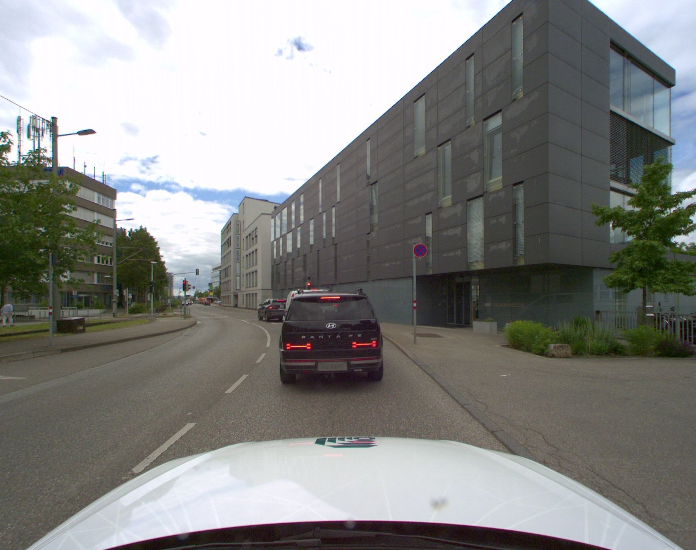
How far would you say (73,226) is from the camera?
12.1 metres

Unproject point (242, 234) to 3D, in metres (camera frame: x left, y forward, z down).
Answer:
(20.35, 71.35, -7.71)

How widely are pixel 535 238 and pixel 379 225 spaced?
37.8ft

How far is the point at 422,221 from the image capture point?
19966 millimetres

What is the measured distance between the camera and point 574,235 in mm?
14269

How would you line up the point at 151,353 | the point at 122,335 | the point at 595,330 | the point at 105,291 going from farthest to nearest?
the point at 105,291, the point at 122,335, the point at 151,353, the point at 595,330

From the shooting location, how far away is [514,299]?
18.2 m

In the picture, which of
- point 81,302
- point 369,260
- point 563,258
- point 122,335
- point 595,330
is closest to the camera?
point 595,330

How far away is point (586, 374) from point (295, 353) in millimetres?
5493

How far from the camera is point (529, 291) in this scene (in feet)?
57.7

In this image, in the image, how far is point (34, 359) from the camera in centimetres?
983

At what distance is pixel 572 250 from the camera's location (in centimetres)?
1401

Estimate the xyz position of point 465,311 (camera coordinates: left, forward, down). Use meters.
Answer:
(-7.19, 22.48, 2.20)

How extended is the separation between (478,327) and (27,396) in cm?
1520

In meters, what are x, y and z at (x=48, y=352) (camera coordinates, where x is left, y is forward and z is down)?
(8.92, 10.68, 2.29)

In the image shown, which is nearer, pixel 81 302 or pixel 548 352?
pixel 548 352

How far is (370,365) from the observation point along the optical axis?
238 inches

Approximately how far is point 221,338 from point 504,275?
45.8ft

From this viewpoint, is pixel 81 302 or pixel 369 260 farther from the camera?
pixel 81 302

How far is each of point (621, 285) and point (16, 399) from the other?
15371 mm

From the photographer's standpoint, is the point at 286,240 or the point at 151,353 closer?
the point at 151,353

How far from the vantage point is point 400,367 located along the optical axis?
25.9ft

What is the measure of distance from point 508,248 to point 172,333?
1605cm
